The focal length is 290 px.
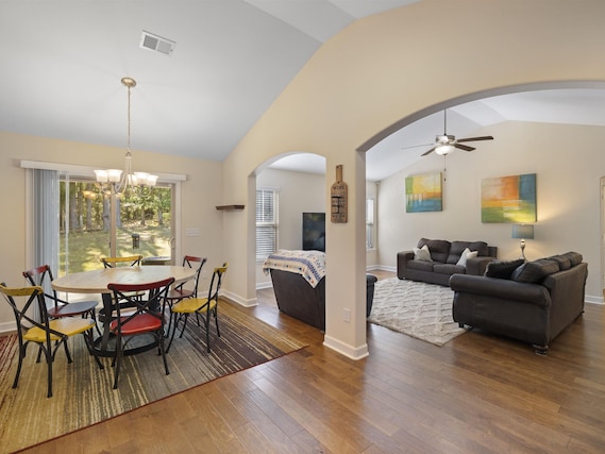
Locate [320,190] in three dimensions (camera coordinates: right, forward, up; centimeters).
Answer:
(44, 725, 91)

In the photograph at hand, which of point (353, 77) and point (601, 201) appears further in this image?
point (601, 201)

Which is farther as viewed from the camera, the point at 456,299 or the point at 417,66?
the point at 456,299

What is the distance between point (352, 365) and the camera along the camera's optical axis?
2.83m

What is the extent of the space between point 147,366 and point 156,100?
3051mm

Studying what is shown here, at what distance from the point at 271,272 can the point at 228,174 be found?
204 cm

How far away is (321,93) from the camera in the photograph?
10.9 ft

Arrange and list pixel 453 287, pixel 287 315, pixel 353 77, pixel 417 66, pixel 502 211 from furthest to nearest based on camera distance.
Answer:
pixel 502 211, pixel 287 315, pixel 453 287, pixel 353 77, pixel 417 66

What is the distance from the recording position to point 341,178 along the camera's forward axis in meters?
3.07

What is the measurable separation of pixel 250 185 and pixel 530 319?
398 centimetres

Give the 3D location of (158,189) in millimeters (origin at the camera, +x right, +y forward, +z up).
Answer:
(-2424, 4824, 628)

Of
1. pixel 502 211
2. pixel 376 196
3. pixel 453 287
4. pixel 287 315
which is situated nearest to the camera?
pixel 453 287

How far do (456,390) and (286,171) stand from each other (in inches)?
204

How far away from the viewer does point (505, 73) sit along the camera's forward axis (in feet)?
6.63

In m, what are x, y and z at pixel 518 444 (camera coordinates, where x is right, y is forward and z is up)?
(1.33, 1.82, -1.35)

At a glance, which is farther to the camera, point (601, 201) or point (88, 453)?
point (601, 201)

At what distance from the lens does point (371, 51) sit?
283cm

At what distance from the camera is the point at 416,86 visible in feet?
8.22

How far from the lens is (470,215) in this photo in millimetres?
6677

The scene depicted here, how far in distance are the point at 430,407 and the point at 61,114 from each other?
16.1 feet

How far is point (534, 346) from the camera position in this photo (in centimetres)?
314

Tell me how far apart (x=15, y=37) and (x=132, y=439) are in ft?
11.3

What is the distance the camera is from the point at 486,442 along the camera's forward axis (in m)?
1.83
